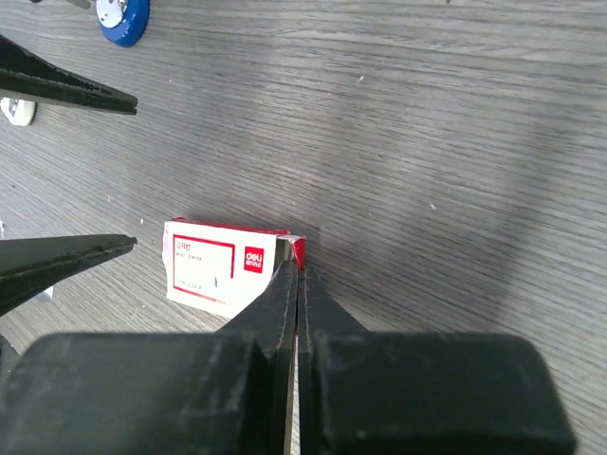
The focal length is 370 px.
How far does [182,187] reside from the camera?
0.621 ft

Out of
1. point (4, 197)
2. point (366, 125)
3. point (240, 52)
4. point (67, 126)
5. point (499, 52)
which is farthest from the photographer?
point (4, 197)

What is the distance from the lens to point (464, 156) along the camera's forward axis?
118 mm

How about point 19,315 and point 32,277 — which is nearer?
point 32,277

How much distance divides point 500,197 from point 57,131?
27.6cm

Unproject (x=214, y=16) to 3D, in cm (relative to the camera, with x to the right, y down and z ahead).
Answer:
(-4.2, -9.7, 17.0)

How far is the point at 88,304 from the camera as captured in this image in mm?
248

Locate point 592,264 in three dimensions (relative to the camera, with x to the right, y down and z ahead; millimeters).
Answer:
(80, 11, 103)

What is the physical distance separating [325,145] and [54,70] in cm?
9.8

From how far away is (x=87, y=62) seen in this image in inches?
8.97

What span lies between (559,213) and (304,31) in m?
0.11

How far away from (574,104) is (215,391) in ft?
0.39

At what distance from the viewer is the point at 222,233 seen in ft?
0.50

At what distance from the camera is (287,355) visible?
0.07 metres

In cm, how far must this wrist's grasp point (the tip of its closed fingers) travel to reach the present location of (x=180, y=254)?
5.5

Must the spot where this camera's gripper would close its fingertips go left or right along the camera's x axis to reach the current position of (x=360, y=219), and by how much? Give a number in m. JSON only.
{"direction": "right", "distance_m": 0.024}

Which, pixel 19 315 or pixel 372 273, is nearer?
pixel 372 273

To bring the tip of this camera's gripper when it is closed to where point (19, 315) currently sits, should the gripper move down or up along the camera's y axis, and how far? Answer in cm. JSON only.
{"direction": "down", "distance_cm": 5.6}

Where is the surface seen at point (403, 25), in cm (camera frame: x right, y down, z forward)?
(3.4, -6.9, 12.5)

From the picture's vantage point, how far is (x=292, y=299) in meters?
0.10

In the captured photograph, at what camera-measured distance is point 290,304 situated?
0.10m

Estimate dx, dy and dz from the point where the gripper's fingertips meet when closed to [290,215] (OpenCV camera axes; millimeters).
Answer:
(-3, -23, 6)

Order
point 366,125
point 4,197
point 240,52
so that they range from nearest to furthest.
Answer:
point 366,125
point 240,52
point 4,197

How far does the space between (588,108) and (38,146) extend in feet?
1.06

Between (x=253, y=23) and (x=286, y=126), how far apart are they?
49 millimetres

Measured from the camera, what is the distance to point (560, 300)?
10.7 cm
